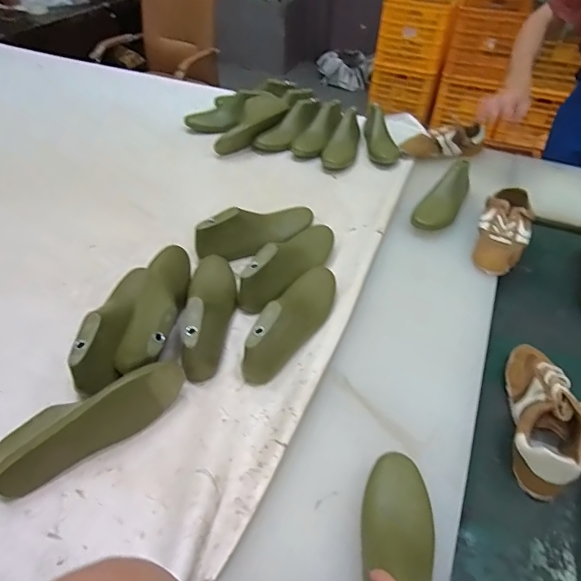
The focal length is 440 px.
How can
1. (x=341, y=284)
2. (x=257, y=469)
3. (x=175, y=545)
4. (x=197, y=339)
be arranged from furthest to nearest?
(x=341, y=284), (x=197, y=339), (x=257, y=469), (x=175, y=545)

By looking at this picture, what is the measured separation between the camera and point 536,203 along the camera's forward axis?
3.456ft

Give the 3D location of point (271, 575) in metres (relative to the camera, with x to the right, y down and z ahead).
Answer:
(-0.022, 0.327, 0.505)

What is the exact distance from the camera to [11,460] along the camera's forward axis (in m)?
0.516

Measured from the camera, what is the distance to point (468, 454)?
59.1cm

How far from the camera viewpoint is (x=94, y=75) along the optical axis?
4.889 feet

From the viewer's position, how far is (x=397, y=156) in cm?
113.1

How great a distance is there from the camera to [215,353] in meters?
0.673

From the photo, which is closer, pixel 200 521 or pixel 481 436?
pixel 200 521

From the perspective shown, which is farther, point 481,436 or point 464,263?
point 464,263

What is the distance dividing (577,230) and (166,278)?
3.017 ft

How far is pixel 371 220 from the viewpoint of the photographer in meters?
0.953

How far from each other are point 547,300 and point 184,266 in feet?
2.281

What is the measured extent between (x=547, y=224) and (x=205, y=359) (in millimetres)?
848

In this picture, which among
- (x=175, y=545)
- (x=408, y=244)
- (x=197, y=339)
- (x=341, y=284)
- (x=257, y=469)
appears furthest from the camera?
(x=408, y=244)

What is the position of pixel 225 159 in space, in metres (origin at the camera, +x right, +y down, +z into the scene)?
(-0.169, -0.342, 1.149)

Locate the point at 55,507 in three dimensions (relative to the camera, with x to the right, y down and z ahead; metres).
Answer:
(-0.285, 0.263, 0.534)

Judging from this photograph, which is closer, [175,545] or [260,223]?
[175,545]

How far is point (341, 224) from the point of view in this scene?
944 mm

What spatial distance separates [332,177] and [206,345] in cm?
62.0

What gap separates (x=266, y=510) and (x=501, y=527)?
1.031 ft

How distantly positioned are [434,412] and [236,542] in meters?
0.316

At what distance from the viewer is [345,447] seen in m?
0.583
